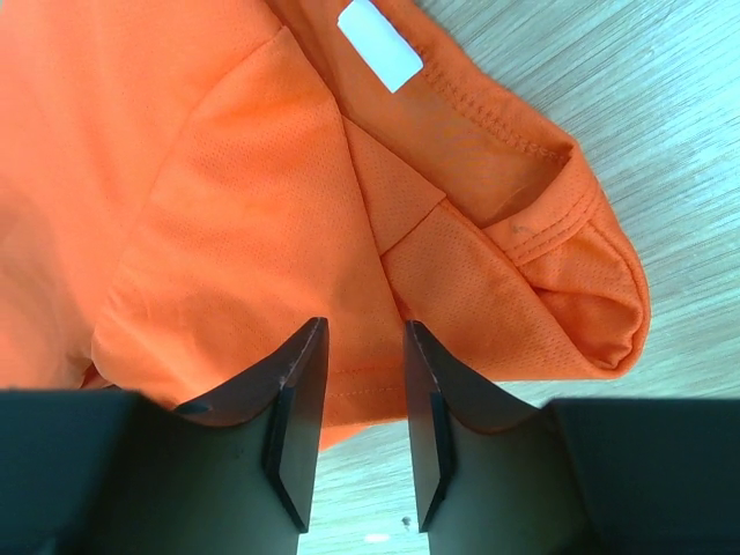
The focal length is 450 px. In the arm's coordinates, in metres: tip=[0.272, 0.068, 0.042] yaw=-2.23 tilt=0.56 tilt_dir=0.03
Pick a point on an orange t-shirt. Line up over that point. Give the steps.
Orange t-shirt: pixel (216, 182)
Spot straight below the gripper: (375, 315)
Gap right in the picture ≈ -0.062 m
Gap up in the picture ≈ 0.041 m
Picture right, in the arm's axes = (cos(yaw), sin(yaw)) = (cos(-2.23), sin(-2.23)) = (-0.612, -0.790)
Picture up, in the arm's axes = (-sin(yaw), cos(yaw)) = (0.790, -0.612)
Move = gap right × picture right + gap up × picture up = -0.062 × (-0.612, -0.790) + 0.041 × (0.790, -0.612) = (0.070, 0.024) m
Goal = tip + move = (0.272, 0.068) + (0.070, 0.024) = (0.342, 0.092) m
Length of the move = √(0.070² + 0.024²) = 0.074 m
Already lined up (within 0.02 m)? 0.074 ≥ 0.02, so no
